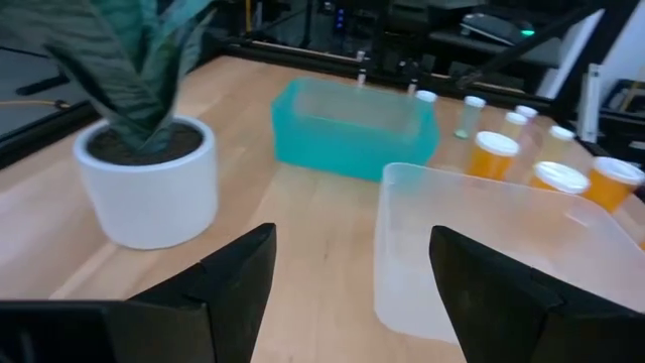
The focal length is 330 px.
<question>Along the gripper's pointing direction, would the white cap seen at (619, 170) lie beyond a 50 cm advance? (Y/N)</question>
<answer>N</answer>
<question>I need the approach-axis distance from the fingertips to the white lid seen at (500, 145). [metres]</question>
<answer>0.257 m</answer>
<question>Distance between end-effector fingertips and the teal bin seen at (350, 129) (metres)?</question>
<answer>0.255 m</answer>
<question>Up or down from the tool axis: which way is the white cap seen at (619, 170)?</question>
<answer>Down</answer>
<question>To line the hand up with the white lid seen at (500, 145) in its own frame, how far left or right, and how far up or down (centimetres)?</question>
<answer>Right by 18.3 cm, down by 2.7 cm</answer>
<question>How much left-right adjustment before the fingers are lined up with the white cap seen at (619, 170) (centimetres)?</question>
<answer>Right by 30.6 cm</answer>
